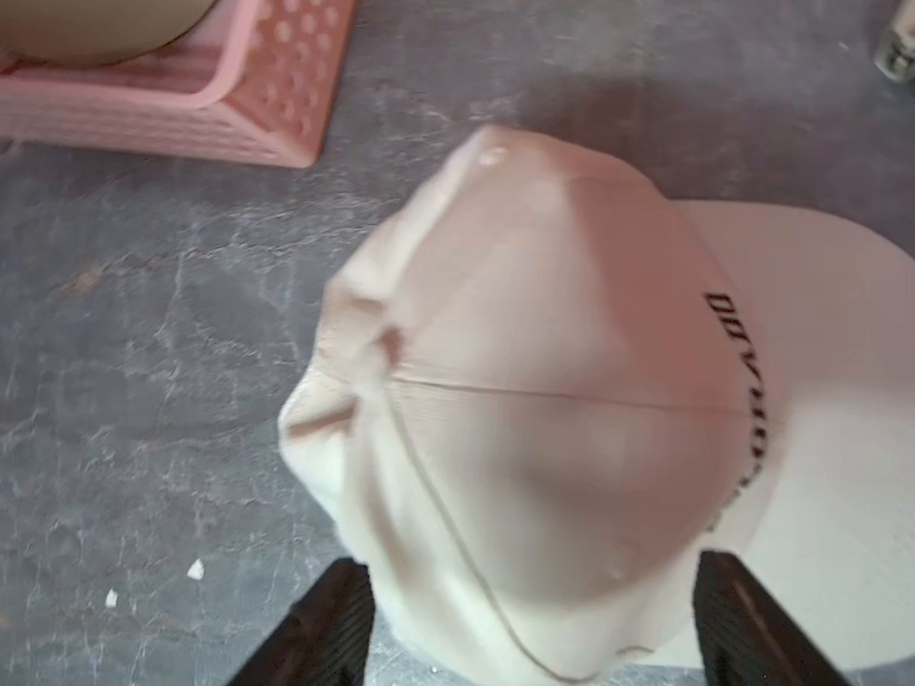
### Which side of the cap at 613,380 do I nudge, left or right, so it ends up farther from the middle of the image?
left

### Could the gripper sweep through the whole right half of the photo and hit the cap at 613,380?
yes

